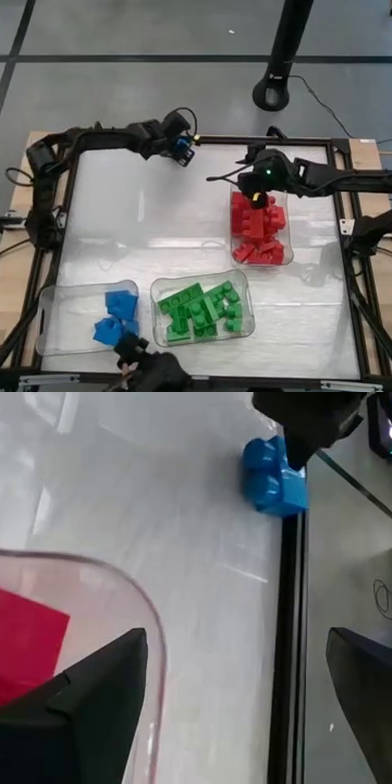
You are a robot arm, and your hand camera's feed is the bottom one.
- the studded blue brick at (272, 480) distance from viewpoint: 0.31 m
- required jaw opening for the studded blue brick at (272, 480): 0.06 m
